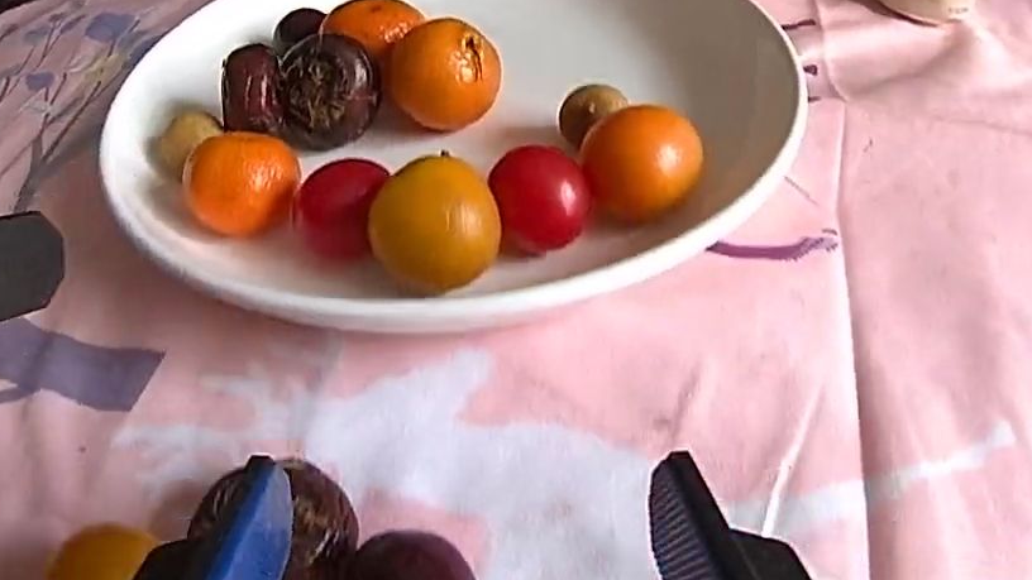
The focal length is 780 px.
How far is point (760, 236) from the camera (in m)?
0.239
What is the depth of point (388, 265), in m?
0.215
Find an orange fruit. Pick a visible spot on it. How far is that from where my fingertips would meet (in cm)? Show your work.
Where the fingertips would meet: at (481, 488), depth: about 12.9 cm
Orange fruit: at (243, 182), depth: about 23.4 cm
Forward = object depth - fingertip depth = 23.4 - 12.9 = 10.5 cm
Right of the fingertips: about -7.3 cm
Down from the fingertips: about -6.5 cm
Total distance = sqrt(forward^2 + right^2 + down^2) = sqrt(10.5^2 + (-7.3)^2 + (-6.5)^2) = 14.3 cm
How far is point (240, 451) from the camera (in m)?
0.201
